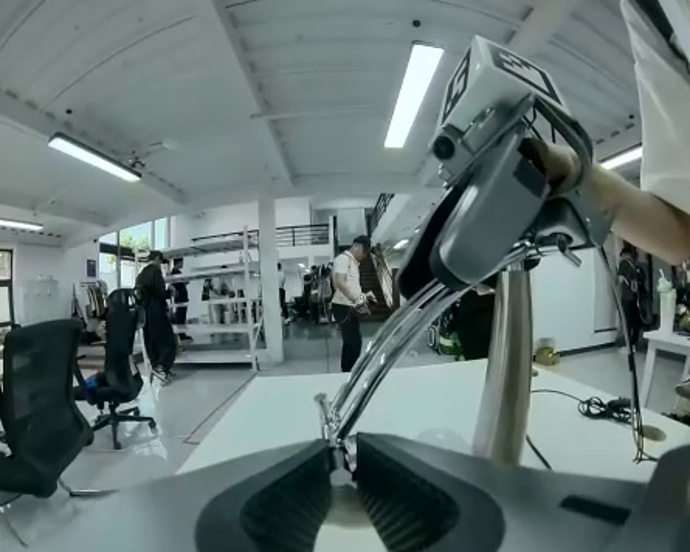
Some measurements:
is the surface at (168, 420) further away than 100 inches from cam No
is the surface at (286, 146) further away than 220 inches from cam No
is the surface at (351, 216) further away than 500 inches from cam No
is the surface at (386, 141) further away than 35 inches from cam Yes
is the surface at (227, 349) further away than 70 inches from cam Yes
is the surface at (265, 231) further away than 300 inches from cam No
